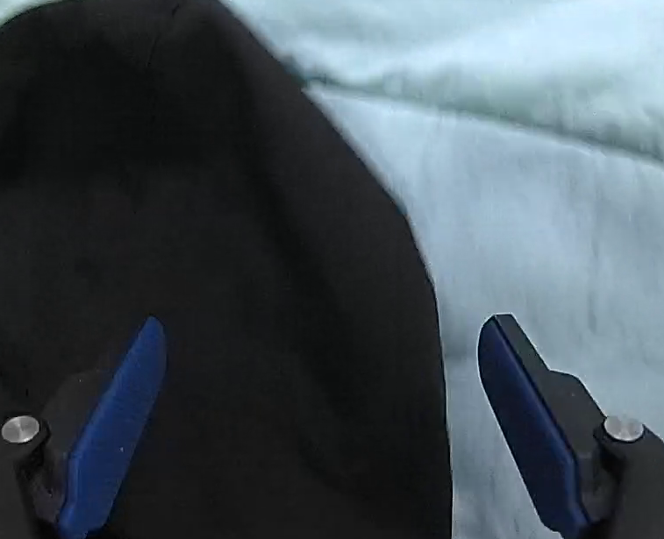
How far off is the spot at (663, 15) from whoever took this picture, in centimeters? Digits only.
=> 16.5
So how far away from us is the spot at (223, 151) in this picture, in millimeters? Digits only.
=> 178
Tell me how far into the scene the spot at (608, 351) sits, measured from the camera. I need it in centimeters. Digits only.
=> 16.0
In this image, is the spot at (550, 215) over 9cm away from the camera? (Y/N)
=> Y.
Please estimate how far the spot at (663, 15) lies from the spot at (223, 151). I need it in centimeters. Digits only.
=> 17.6
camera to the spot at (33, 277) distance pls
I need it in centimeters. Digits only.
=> 18.1
